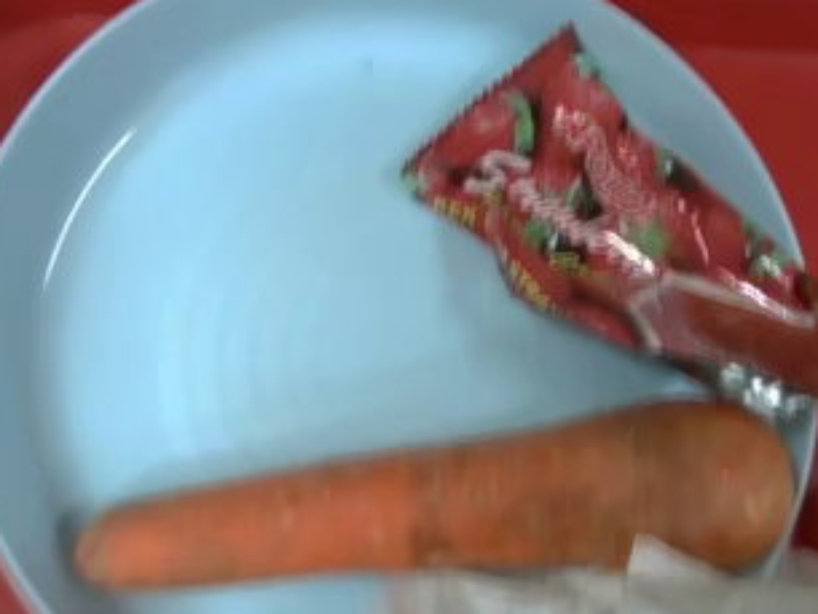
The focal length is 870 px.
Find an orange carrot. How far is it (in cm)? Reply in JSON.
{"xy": [671, 470], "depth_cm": 17.2}
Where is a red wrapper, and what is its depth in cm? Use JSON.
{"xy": [636, 256], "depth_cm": 20.0}
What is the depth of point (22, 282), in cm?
17.5
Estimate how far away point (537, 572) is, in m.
0.171
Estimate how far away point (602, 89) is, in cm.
20.9
